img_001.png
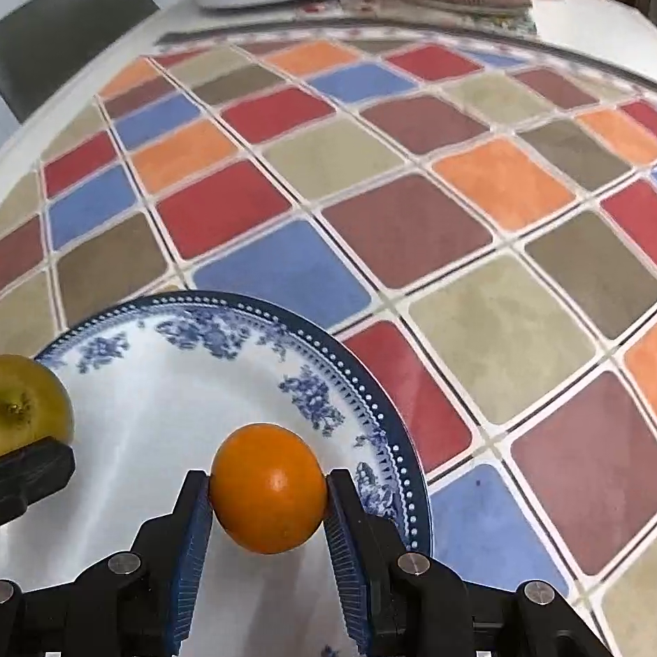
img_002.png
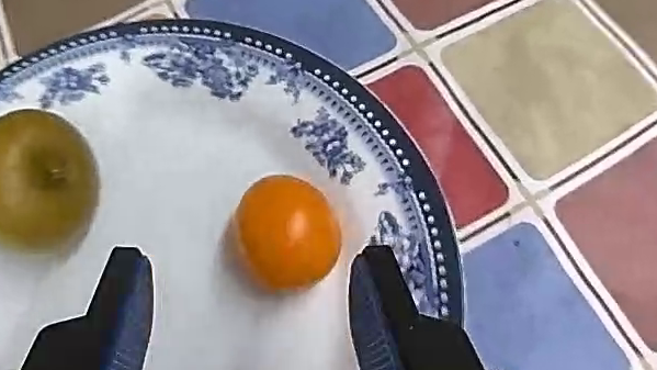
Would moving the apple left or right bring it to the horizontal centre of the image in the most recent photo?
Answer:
right
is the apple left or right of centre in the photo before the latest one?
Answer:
left
